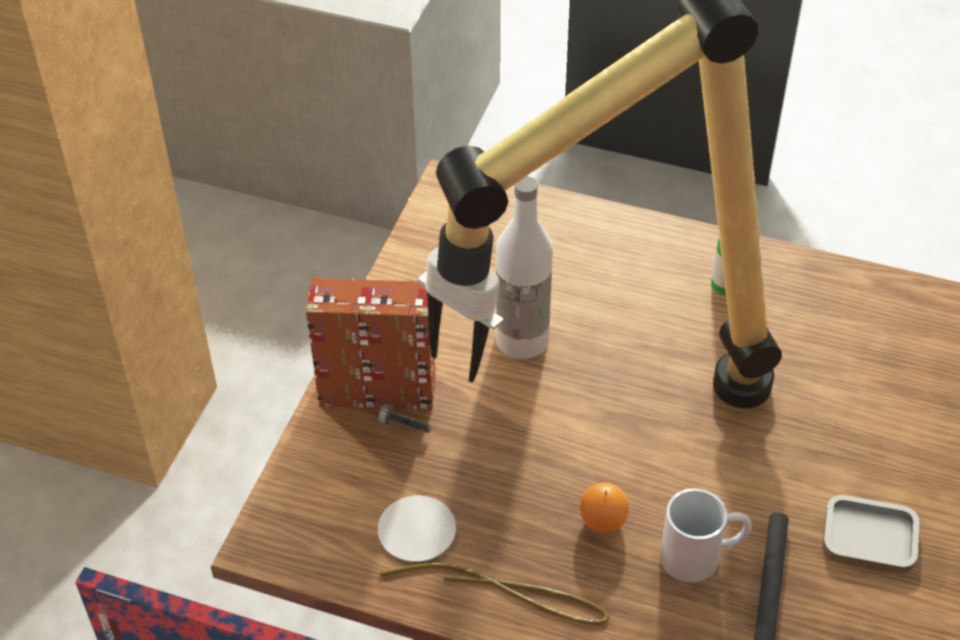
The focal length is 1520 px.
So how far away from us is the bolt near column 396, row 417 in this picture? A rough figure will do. Depth: 7 feet.
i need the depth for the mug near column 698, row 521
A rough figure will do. The mug near column 698, row 521 sits about 6 feet away.
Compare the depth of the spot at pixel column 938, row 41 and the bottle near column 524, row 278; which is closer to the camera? The bottle near column 524, row 278 is nearer.
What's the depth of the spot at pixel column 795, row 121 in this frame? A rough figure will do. I'd estimate 12 feet.
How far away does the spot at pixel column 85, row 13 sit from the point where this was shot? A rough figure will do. 7 feet from the camera.
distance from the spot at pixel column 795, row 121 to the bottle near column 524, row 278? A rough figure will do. Around 6 feet, point to point.
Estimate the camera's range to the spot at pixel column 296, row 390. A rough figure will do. Roughly 10 feet from the viewpoint.
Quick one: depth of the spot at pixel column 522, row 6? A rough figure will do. About 13 feet from the camera.
